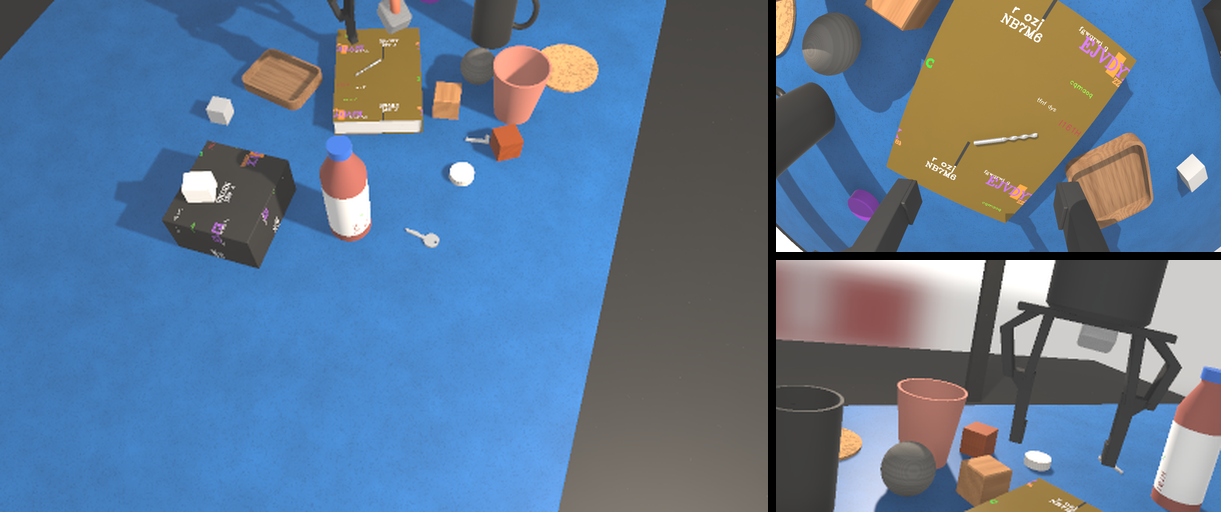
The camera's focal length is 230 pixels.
**For the surface at (1213, 230) and the tray seen at (1114, 178), which is farther from the camera?
a) the surface at (1213, 230)
b) the tray seen at (1114, 178)**
a

**For the cube seen at (1192, 172) and the ball seen at (831, 43), whose distance to the camera is larger?
a) the ball
b) the cube**
b

**Find the distance between the cube seen at (1192, 172) and the surface at (788, 111).
a) 440 mm
b) 1401 mm
c) 785 mm
d) 2501 mm**
a

